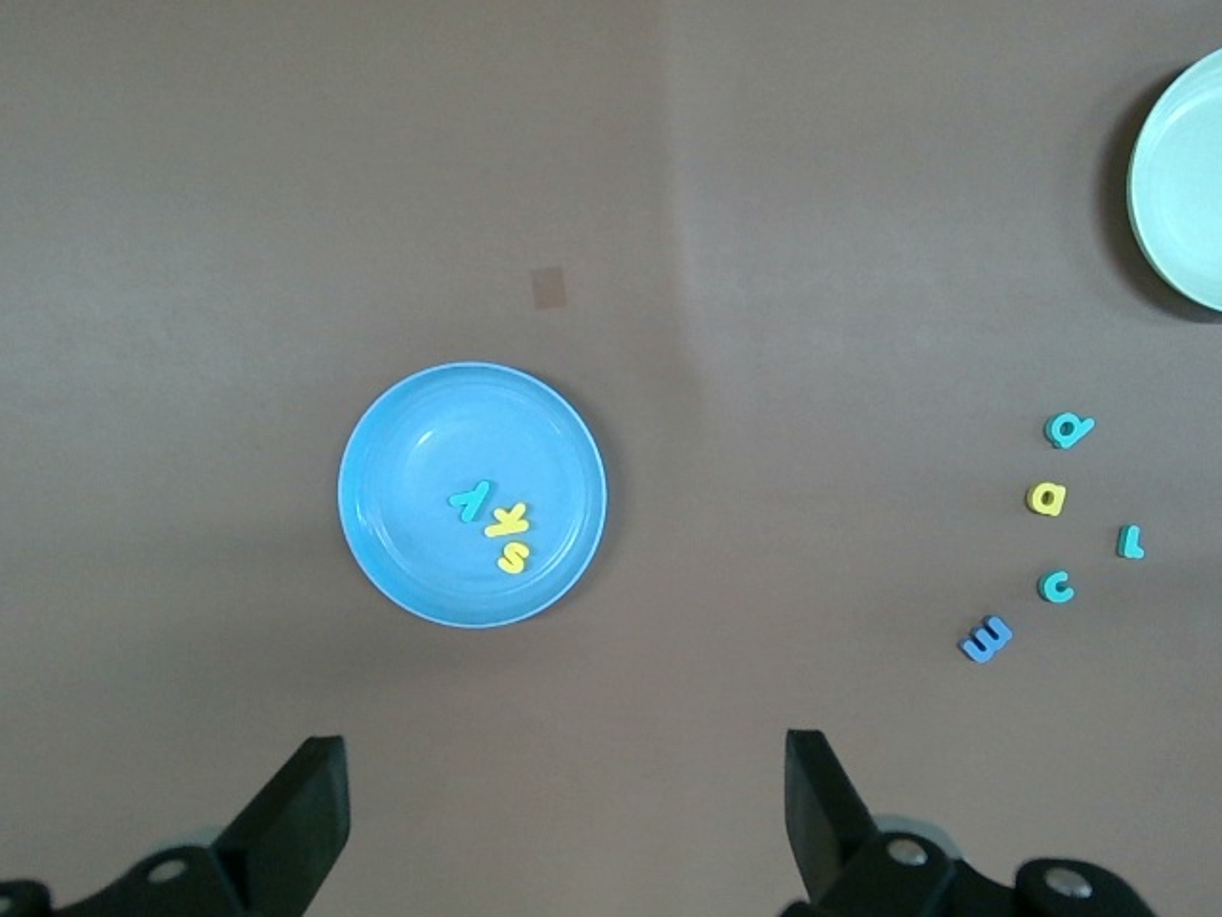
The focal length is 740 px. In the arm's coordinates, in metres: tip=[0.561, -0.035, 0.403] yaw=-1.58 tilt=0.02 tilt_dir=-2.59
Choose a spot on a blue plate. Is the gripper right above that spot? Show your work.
Blue plate: at (468, 444)
Spot straight below the gripper: (598, 496)
Error right in the image ≈ -0.097 m
Error up in the image ≈ 0.039 m
Image right, in the arm's axes = (cos(yaw), sin(yaw)) = (cos(-1.58), sin(-1.58)) = (-0.009, -1.000)
Image up, in the arm's axes = (-sin(yaw), cos(yaw)) = (1.000, -0.009)
Move = error right × image right + error up × image up = -0.097 × (-0.009, -1.000) + 0.039 × (1.000, -0.009) = (0.040, 0.097) m
Target = tip + move = (0.561, -0.035) + (0.040, 0.097) = (0.601, 0.062) m
Distance to move = √(0.040² + 0.097²) = 0.105 m
Lined up (within 0.02 m)? 0.105 ≥ 0.02, so no
